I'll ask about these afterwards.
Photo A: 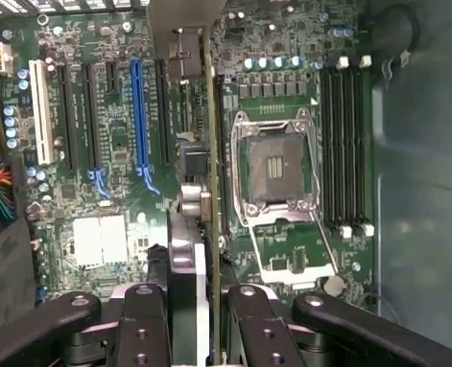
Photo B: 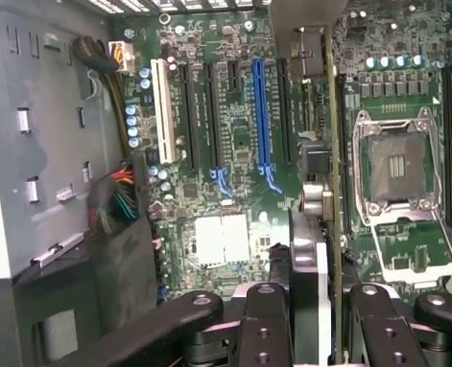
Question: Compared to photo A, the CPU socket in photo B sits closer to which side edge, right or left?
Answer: Right.

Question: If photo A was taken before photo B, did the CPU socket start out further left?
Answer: Yes.

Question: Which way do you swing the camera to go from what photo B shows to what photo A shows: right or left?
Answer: Right.

